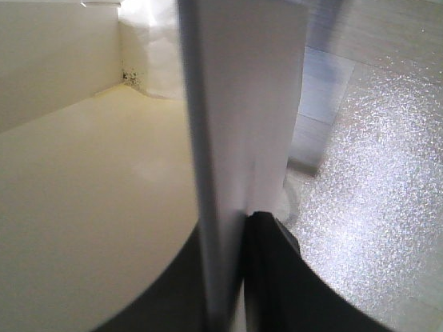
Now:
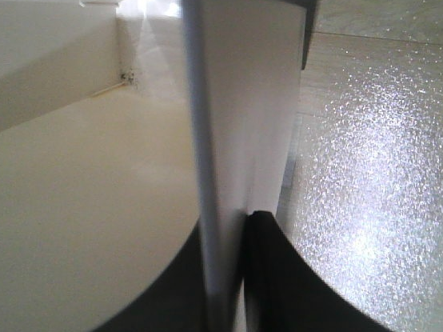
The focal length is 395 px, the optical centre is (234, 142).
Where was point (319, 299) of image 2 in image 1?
on the gripper
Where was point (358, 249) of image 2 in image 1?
[382, 186]
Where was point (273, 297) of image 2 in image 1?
on the gripper
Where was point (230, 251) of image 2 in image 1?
on the gripper
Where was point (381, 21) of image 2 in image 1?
out of view
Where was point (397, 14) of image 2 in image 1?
out of view
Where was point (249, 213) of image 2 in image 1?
on the gripper
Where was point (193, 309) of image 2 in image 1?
on the gripper
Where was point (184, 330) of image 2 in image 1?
on the gripper
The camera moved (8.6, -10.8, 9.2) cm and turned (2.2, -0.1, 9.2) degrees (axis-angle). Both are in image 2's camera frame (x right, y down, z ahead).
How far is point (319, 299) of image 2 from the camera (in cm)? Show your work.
In image 1: it moves with the camera, so can't triangulate
Estimated depth ~ 7.1 cm
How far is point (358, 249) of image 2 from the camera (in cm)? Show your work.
In image 1: (382, 186)
Lens distortion: small
With the camera's turn undone = (382, 186) rotated by (-2.2, 0.1, -9.2) degrees = (390, 177)
Disparity in y = 177 - 249 = -72 px
Pixels from centre = 177 - 142 = 35 px
Depth = (focal length * move down - pixels from centre * move ahead) / disparity = (395 * (-10.8) - 35 * 9.2) / (-72) = (-4266 - 322) / (-72) = -4588 / (-72) = 63.7 cm
